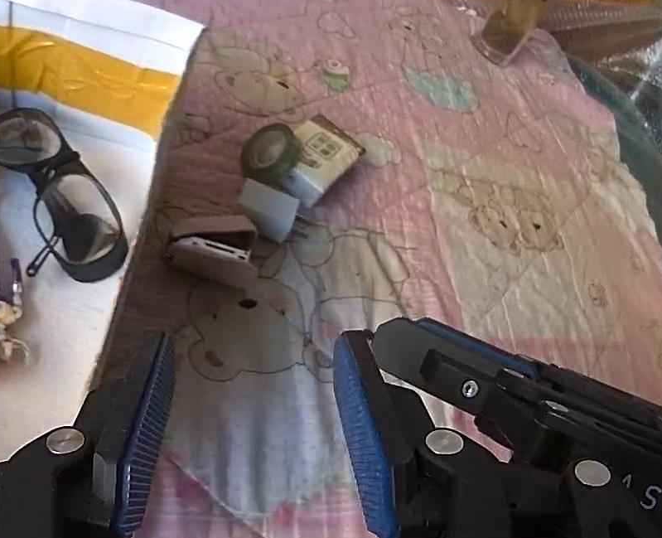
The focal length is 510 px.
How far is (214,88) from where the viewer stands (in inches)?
16.30

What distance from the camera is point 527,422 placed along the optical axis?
0.12 meters

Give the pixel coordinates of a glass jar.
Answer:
(522, 7)

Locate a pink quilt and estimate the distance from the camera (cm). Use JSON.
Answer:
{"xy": [505, 193], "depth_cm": 51.9}

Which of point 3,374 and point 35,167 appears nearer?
point 3,374

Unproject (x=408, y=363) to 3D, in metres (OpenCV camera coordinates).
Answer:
(0.025, 0.030, 0.163)

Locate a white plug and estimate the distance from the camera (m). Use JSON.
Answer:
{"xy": [275, 210], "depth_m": 0.353}

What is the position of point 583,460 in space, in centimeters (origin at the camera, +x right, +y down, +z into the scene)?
(4.5, 3.4, 7.7)

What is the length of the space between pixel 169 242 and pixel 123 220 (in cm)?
3.5

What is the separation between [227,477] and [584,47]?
950 millimetres

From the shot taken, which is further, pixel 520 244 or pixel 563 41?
pixel 563 41

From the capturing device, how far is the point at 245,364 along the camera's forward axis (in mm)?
310

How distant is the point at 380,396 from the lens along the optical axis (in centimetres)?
9.7

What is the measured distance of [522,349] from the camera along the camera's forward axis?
41.9 centimetres

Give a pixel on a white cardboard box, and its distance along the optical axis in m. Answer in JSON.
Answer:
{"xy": [58, 11], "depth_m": 0.246}

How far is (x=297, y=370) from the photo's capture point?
32.3 centimetres

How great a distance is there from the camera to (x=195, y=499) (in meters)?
0.26

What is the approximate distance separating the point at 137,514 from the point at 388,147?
1.427ft

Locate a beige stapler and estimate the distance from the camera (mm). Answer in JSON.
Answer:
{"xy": [215, 249], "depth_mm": 319}

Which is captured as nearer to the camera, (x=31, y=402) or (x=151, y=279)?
(x=31, y=402)

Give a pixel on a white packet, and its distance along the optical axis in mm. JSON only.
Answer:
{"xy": [327, 157], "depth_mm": 391}

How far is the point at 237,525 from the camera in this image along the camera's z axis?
25.9cm

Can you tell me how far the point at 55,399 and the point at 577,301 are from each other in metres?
0.47
